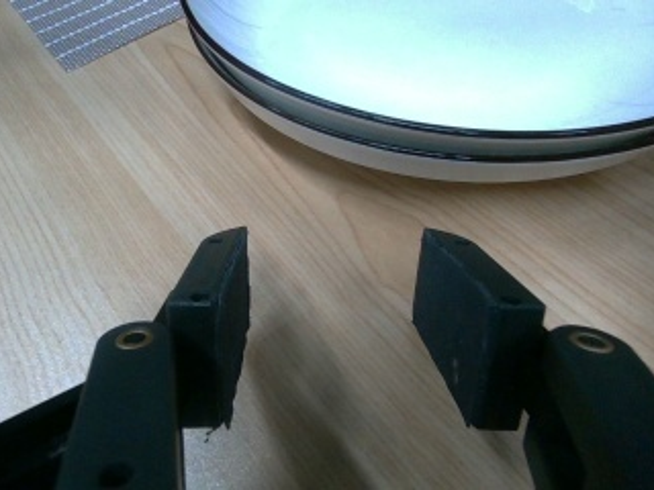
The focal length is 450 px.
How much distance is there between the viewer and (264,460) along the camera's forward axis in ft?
0.318

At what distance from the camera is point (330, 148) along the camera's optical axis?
0.115 metres

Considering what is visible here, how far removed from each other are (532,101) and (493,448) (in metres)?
0.103

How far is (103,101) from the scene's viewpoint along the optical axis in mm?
165

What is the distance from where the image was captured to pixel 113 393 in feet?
0.180

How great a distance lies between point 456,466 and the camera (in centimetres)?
9.7

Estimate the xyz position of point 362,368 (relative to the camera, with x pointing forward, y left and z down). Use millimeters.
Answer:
(108, -8, 30)

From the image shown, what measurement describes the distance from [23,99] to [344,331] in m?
0.158

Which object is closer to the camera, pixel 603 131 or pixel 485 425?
pixel 485 425

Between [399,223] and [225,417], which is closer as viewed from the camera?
[225,417]

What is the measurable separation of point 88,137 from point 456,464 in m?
0.153

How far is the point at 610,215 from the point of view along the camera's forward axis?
5.25 inches

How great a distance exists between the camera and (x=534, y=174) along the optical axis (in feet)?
0.358

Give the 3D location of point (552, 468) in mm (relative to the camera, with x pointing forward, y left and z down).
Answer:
(65, -31, 31)

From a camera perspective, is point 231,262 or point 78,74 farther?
point 78,74

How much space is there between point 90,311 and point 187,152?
0.204 ft

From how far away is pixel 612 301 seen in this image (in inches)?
4.67

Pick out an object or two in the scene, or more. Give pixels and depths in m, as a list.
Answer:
- large white plate (471, 62): 0.157 m
